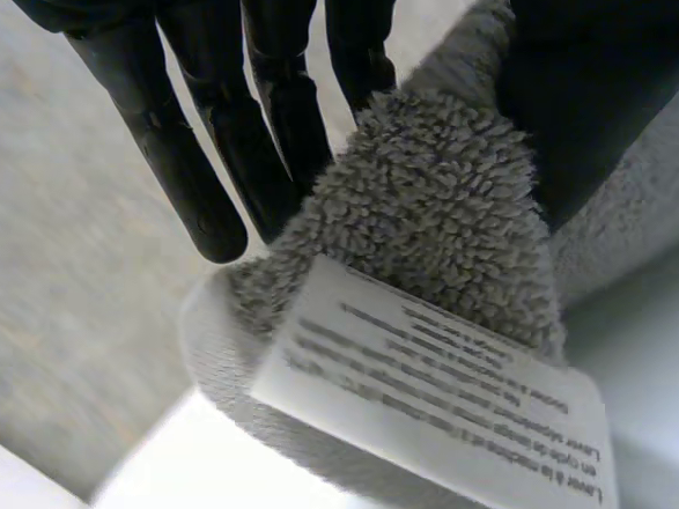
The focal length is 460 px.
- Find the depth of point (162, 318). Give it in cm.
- approximately 59.0 centimeters
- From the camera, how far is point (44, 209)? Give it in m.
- approximately 0.541 meters
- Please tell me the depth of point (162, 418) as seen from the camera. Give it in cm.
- approximately 59.6 centimeters
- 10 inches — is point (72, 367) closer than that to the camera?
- no
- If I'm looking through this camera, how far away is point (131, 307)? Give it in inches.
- approximately 22.7 inches
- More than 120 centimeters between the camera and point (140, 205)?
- no
